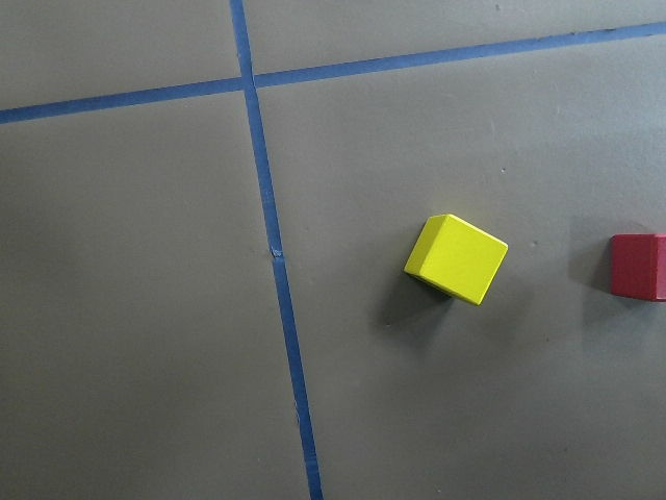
### Answer true or false: the yellow block seen at [456, 257] is to the right of the red block seen at [639, 254].
false

### If a tape measure were stretched from the red block seen at [639, 254] to the yellow block seen at [456, 257], which way would it unroll in the image, right or left?
left

